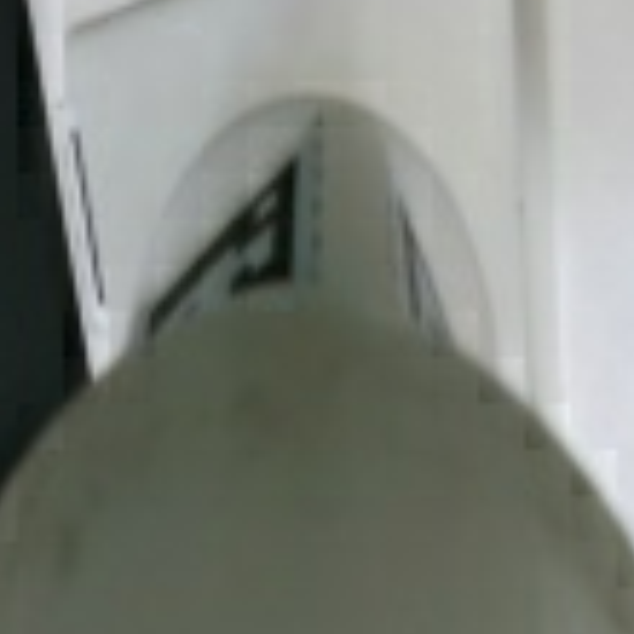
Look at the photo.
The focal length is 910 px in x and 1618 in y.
- Check whether the distance from the camera to pixel [279, 118] exceeds 20cm.
- No
- Camera-to-pixel [515, 135] range?
- Roughly 12.4cm
- How far is pixel [106, 250] from me, looking through this camera?
- Roughly 12.0cm
- I'd like to know which is nearer the camera: pixel [141, 164] or pixel [567, 308].
- Pixel [141, 164]
- Estimate the real-world distance between pixel [106, 250] and pixel [279, 118].
- Roughly 2.5cm
